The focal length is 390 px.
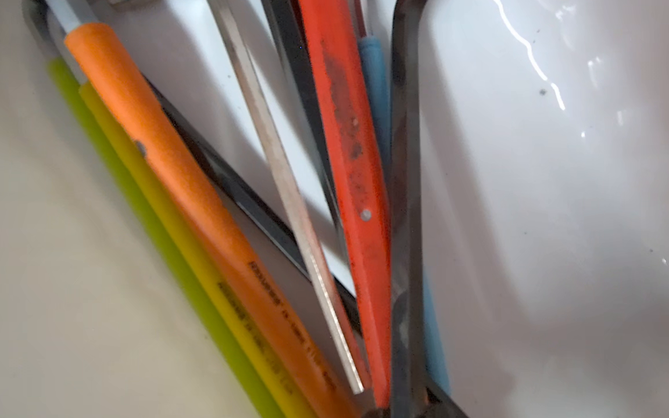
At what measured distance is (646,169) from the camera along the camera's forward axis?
0.114 m

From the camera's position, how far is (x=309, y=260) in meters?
0.118

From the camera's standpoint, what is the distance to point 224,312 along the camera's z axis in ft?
0.376

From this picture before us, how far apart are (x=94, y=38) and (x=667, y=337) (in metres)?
0.191

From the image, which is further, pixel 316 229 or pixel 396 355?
pixel 316 229

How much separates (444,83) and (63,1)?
104 mm

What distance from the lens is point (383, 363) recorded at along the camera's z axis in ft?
0.326

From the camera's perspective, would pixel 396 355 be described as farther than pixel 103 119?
No

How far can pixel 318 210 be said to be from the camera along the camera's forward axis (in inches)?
5.04

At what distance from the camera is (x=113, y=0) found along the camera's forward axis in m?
0.126

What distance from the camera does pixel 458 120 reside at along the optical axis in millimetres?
123

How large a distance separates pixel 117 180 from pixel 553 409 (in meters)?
0.149

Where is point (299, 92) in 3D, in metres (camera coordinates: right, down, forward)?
(-0.009, -0.032, 0.119)

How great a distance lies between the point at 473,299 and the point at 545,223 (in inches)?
1.34

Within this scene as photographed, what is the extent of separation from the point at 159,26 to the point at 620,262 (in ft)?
0.534

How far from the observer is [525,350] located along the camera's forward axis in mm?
122

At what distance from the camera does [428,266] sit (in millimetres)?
127

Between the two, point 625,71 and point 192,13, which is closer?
point 625,71

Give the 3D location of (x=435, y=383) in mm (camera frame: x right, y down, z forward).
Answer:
(31, 49, 112)

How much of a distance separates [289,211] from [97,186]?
2.07 inches

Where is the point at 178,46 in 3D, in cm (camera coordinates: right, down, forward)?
(-4.6, -4.6, 13.0)
